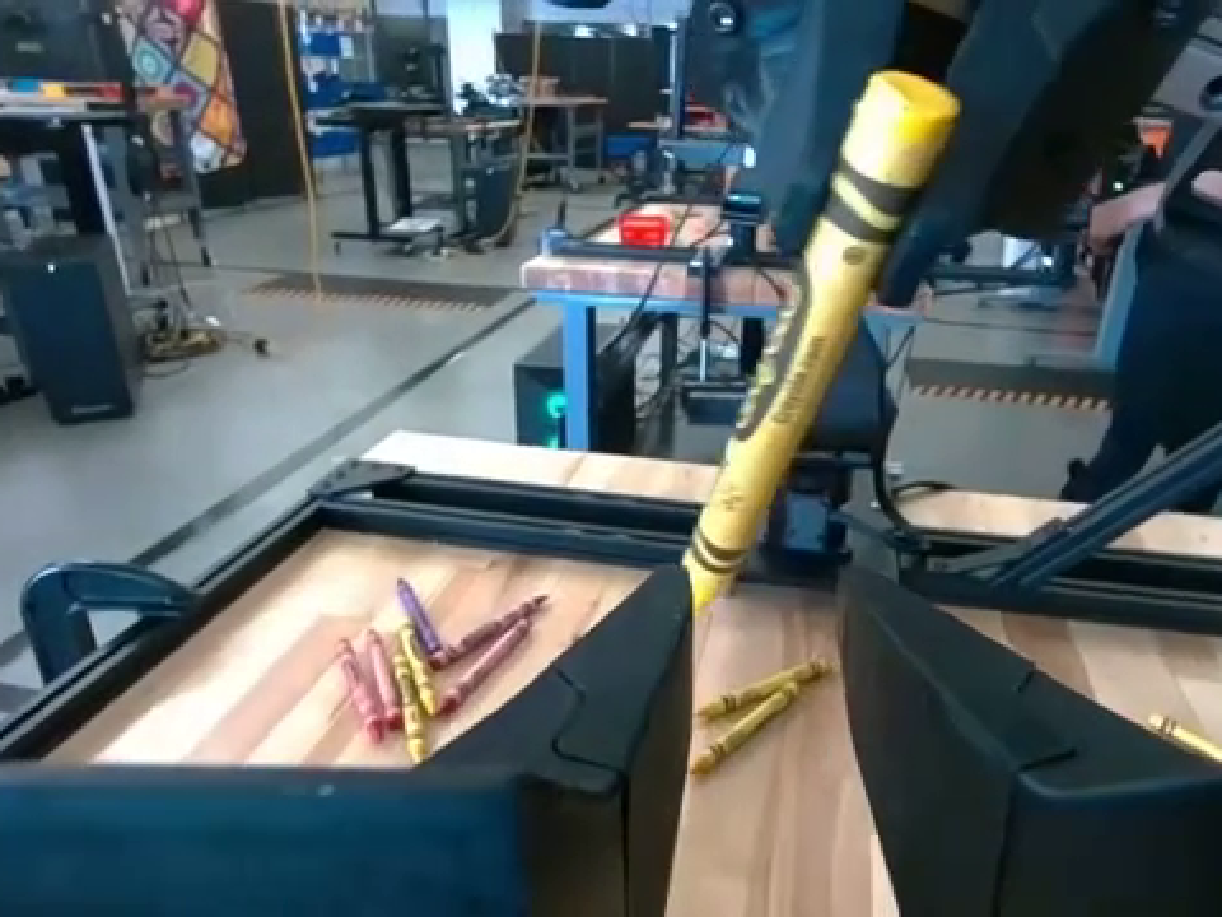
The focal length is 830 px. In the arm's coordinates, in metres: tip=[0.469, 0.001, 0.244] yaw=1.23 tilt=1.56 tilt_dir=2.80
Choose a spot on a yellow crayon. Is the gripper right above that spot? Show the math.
Yellow crayon: pixel (907, 110)
Going straight down, the gripper lands at: (776, 609)
Gap right in the image ~ 0.008 m
Gap up in the image ~ -0.010 m (measured in the arm's xy plane; from this camera angle, the point appears above the landing spot)
Image right, in the arm's axes = (cos(yaw), sin(yaw)) = (cos(1.23), sin(1.23)) = (0.334, 0.942)
Image up, in the arm's axes = (-sin(yaw), cos(yaw)) = (-0.942, 0.334)
Move = gap right * image right + gap up * image up = 0.008 * (0.334, 0.942) + (-0.010) * (-0.942, 0.334) = (0.012, 0.004) m
Goal = tip + move = (0.469, 0.001) + (0.012, 0.004) = (0.481, 0.005) m
Distance to move = sqrt(0.012**2 + 0.004**2) = 0.013 m
Lined up (within 0.02 m)? 0.013 < 0.02, so yes
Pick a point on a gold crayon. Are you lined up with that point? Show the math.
Gold crayon: pixel (772, 709)
Going straight down, the gripper lands at: (776, 609)
Gap right in the image ~ 0.035 m
Gap up in the image ~ 0.282 m (measured in the arm's xy plane; from this camera angle, the point appears below the landing spot)
Image right, in the arm's axes = (cos(yaw), sin(yaw)) = (cos(1.23), sin(1.23)) = (0.334, 0.942)
Image up, in the arm's axes = (-sin(yaw), cos(yaw)) = (-0.942, 0.334)
Move = gap right * image right + gap up * image up = 0.035 * (0.334, 0.942) + 0.282 * (-0.942, 0.334) = (-0.254, 0.127) m
Goal = tip + move = (0.469, 0.001) + (-0.254, 0.127) = (0.215, 0.128) m
Distance to move = sqrt((-0.254)**2 + 0.127**2) = 0.284 m
Lined up (within 0.02 m)? 0.284 >= 0.02, so no
